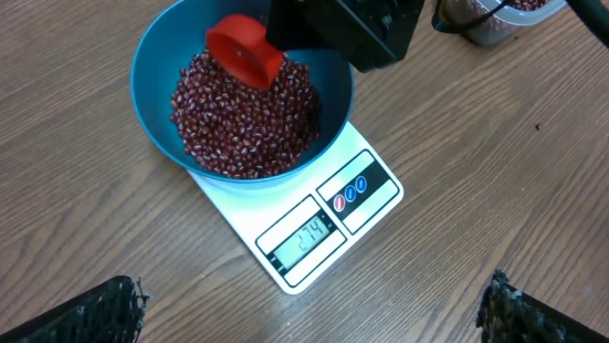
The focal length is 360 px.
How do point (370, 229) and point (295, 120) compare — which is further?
point (370, 229)

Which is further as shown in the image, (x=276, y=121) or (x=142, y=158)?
(x=142, y=158)

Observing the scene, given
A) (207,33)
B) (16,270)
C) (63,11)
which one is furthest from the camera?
(63,11)

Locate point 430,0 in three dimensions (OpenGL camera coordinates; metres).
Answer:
(0.158, 0.214, -0.443)

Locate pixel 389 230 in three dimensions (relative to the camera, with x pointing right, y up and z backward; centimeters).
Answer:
(8.5, -5.9, -35.6)

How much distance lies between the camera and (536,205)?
0.38 m

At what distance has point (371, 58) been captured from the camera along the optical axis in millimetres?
163

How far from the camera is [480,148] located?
1.288 ft

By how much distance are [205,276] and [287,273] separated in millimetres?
75

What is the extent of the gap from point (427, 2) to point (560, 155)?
0.24 metres

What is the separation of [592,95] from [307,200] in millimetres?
387

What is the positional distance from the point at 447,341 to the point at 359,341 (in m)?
0.09

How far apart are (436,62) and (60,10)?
0.42 metres

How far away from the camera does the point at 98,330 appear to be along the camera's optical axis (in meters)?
0.08

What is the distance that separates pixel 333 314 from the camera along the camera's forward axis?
32.8cm

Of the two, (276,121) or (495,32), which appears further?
(495,32)

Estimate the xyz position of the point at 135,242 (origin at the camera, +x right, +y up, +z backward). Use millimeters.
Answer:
(-152, -64, -327)

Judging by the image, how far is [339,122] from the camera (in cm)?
28.3

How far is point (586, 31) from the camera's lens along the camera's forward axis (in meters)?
0.46

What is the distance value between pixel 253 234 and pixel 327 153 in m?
0.10

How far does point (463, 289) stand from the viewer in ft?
1.14

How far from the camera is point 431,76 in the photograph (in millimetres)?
411

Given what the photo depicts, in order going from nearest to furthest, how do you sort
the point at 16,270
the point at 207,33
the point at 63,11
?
1. the point at 207,33
2. the point at 16,270
3. the point at 63,11
